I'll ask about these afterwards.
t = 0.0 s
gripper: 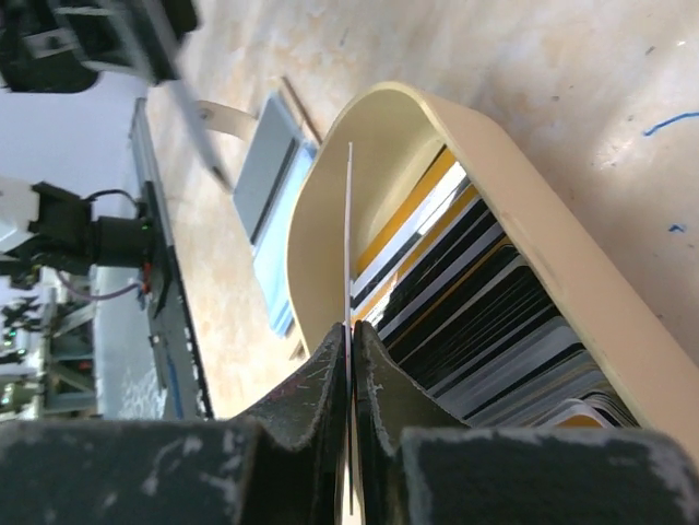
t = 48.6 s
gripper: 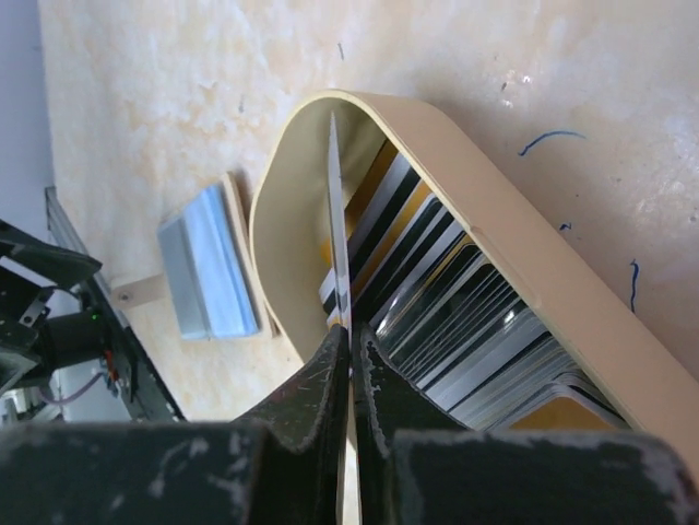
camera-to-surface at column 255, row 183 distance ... 279 mm
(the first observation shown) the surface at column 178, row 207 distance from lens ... 537 mm
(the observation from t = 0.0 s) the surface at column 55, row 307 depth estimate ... 3098 mm
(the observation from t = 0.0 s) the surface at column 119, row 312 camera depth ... 802 mm
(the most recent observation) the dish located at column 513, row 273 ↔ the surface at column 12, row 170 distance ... 836 mm
